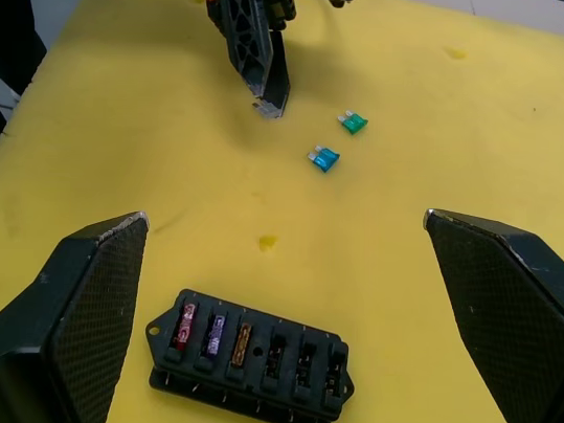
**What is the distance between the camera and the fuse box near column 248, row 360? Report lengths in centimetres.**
Roughly 19 centimetres.

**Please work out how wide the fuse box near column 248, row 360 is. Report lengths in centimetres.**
Roughly 5 centimetres.

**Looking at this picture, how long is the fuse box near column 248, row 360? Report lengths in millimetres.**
Maybe 109 millimetres.

